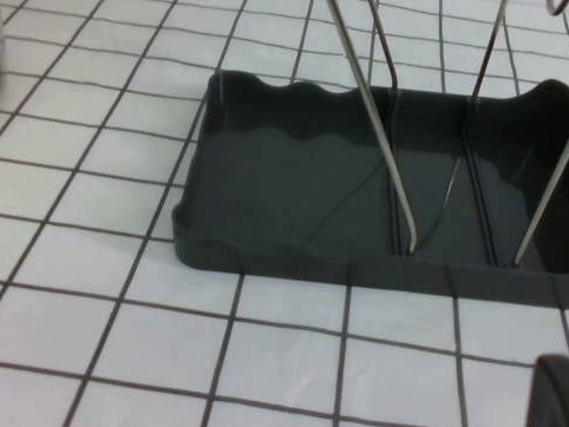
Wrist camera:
<question>Give the 3D distance separating the spot at pixel [124, 271] and the spot at pixel [423, 210].</question>
<answer>~157 millimetres</answer>
<question>Is the camera more than 300 millimetres away from the spot at pixel [270, 186]? Reply YES or NO.</question>
<answer>YES</answer>
<question>From where this photo was taken, how far away is the spot at pixel [268, 122]?</question>
<answer>~423 millimetres</answer>
<question>What's the range from the camera to the spot at pixel [164, 365]?</question>
<answer>~289 millimetres</answer>
<question>What's the z-distance of the spot at pixel [412, 57] from the camera?</question>
<answer>~490 millimetres</answer>
<question>which one is more distant the spot at pixel [423, 210] or the spot at pixel [124, 271]</question>
<answer>The spot at pixel [423, 210]</answer>
